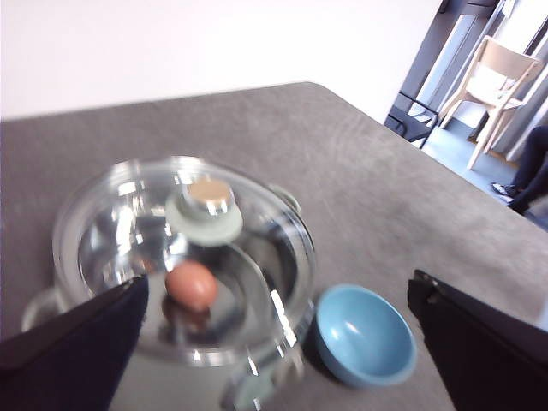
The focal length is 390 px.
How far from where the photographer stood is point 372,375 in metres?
0.44

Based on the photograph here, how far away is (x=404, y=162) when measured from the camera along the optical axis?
92.9 centimetres

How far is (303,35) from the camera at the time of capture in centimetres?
102.1

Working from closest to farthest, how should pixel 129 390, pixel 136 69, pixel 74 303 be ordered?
pixel 74 303 → pixel 129 390 → pixel 136 69

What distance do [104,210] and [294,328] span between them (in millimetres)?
215

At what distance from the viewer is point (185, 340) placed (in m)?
0.42

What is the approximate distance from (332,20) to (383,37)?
0.32m

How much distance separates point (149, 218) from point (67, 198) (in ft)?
0.67

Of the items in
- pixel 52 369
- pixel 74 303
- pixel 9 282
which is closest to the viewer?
pixel 52 369

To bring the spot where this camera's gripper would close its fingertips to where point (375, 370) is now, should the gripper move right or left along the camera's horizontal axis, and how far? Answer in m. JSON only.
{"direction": "right", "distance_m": 0.108}

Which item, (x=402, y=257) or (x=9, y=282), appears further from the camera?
(x=402, y=257)

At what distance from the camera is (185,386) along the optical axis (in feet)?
1.03

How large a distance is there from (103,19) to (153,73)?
0.14 metres

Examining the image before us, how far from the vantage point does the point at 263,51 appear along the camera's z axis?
0.95 metres

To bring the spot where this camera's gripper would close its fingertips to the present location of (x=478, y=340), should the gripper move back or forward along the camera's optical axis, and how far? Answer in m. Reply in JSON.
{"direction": "back", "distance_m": 0.026}

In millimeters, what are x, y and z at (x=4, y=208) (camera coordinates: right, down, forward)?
(-358, 4, 507)

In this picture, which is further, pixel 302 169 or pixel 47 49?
pixel 302 169

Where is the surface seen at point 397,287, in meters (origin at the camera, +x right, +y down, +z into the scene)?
(0.181, 0.126, 0.602)

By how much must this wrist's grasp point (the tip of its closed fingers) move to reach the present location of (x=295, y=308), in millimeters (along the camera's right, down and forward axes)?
(14, 68, 245)

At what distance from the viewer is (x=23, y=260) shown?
1.506 ft

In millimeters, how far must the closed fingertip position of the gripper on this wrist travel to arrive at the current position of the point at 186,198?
245

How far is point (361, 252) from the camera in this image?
25.25 inches

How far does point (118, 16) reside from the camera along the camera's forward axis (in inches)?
26.07

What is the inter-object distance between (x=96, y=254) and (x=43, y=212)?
215 millimetres

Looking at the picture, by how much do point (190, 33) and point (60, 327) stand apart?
794mm

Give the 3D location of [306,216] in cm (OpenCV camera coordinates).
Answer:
(4.5, 1.8, 67.2)

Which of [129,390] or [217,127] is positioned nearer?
[129,390]
